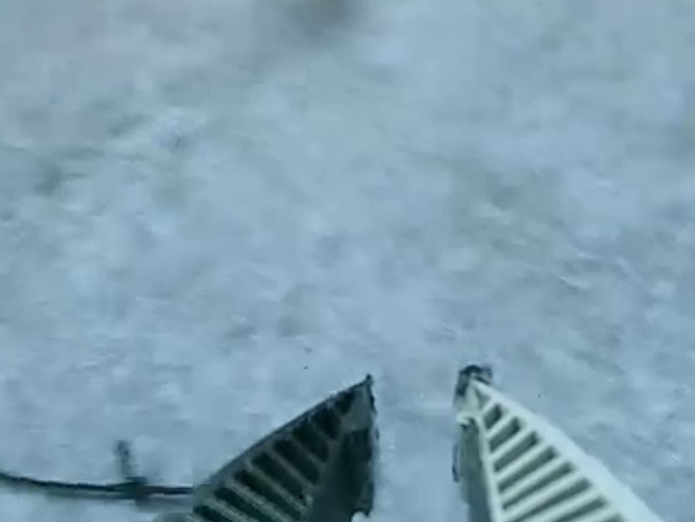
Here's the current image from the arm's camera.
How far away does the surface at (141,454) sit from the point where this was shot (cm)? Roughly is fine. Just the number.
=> 20
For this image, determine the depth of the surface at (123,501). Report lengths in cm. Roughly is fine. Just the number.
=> 20
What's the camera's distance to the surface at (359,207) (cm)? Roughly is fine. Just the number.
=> 18
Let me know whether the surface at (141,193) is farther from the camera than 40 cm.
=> no
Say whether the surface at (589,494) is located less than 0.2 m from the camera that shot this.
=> yes
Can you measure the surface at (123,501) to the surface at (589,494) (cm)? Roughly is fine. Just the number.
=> 14
